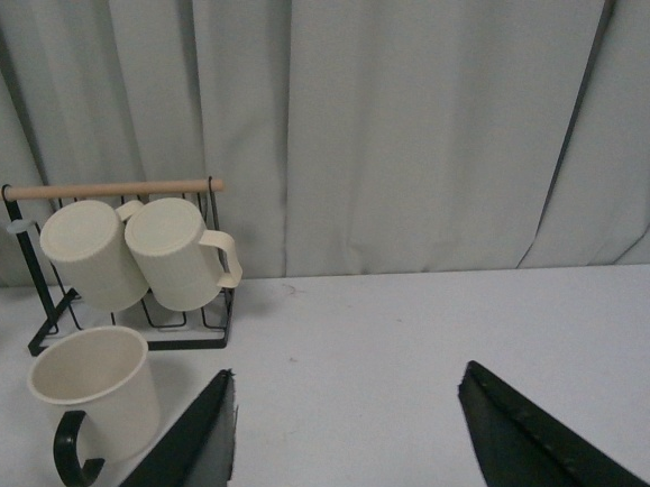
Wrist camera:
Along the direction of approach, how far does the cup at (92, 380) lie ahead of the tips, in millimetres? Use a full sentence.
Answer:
Moving straight along its axis, the tool tip reaches the level of the cup at (92, 380) after 235 mm.
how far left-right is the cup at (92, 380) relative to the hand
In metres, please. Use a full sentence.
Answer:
The lateral move that lines the hand up with the cup at (92, 380) is 0.195 m to the left.
